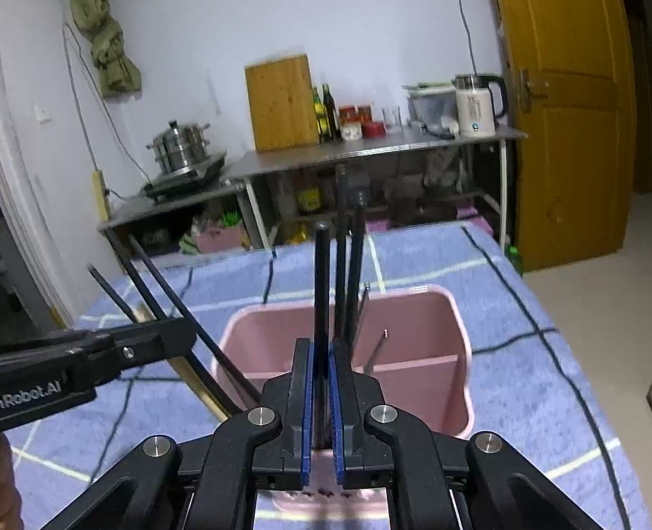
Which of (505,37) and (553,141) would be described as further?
(553,141)

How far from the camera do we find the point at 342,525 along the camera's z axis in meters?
0.199

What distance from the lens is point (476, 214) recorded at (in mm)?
1373

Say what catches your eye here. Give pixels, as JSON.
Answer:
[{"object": "single upright black chopstick", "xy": [320, 280]}]

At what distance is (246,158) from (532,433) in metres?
1.478

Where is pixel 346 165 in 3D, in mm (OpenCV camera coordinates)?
(95, -455, 1496)

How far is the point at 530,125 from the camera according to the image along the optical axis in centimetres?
112.1

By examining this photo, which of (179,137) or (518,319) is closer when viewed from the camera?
(518,319)

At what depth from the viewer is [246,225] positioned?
1304 mm

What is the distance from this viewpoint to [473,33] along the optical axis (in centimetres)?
123.7

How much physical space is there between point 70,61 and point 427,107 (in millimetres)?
1655

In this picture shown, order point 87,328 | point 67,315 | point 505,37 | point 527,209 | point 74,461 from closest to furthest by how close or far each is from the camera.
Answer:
point 74,461 → point 87,328 → point 505,37 → point 67,315 → point 527,209

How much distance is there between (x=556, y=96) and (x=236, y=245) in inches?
59.53

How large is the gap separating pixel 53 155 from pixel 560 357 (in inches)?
63.53

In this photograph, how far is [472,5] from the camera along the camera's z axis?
1161mm

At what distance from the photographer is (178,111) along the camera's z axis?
1479 millimetres

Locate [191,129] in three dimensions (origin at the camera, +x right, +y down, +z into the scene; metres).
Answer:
(-0.569, -0.580, 1.275)

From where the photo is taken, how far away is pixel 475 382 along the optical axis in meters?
0.290
